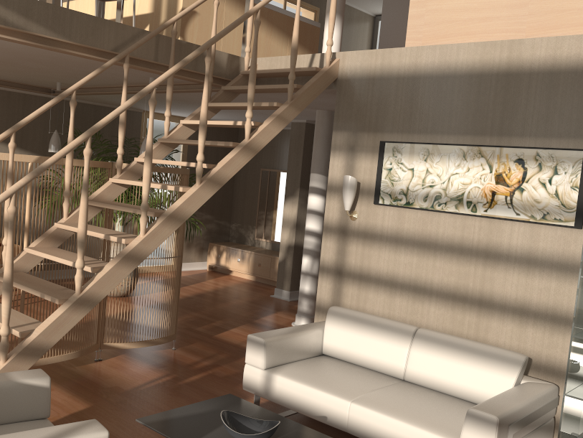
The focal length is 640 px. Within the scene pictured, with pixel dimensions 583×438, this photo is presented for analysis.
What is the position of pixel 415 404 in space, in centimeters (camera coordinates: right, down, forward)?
(73, 109, 374)

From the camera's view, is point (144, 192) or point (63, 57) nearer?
point (144, 192)

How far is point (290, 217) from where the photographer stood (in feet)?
27.9

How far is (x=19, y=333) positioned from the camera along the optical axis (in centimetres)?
347

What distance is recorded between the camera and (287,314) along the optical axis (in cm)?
764

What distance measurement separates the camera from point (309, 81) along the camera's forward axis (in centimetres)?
502

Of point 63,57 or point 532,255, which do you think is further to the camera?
point 63,57

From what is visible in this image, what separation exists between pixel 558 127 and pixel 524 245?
784 mm

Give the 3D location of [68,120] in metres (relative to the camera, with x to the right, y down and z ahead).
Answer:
(-2.94, -1.30, 8.33)

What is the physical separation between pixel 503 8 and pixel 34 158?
3.47 metres

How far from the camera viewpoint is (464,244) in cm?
447

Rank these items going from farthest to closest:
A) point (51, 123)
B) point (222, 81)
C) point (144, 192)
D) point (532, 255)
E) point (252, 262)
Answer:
1. point (252, 262)
2. point (51, 123)
3. point (222, 81)
4. point (532, 255)
5. point (144, 192)

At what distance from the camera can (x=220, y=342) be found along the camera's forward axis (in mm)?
6124

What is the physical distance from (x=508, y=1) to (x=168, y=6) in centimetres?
360

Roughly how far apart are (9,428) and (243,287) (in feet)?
20.6

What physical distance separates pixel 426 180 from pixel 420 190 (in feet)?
0.28

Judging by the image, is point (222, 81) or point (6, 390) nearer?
point (6, 390)

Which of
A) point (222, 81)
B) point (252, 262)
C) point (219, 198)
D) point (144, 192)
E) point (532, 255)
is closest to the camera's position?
point (144, 192)

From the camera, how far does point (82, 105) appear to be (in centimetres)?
847

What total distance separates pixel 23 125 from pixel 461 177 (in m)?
3.01

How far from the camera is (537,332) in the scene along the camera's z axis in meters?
4.14

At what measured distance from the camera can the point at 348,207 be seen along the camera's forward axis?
196 inches

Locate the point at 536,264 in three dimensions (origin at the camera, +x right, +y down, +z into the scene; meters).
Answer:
(1.59, 0.30, 4.15)
